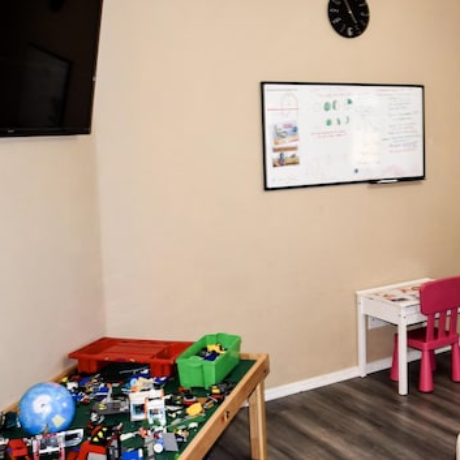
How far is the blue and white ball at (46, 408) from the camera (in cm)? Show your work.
Edges: (17, 408), (75, 408)
True size: about 19.8 cm
Size in pixels = 75 - 17 = 58 px
Focal length: about 630 px
Depth = focal length * true size / size in pixels = 630 * 19.8 / 58 = 215.1 cm
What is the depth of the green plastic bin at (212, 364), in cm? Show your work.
Edges: (175, 360), (239, 360)
True size: about 26.3 cm
Size in pixels = 239 - 175 = 64 px
Depth = focal length * true size / size in pixels = 630 * 26.3 / 64 = 258.9 cm
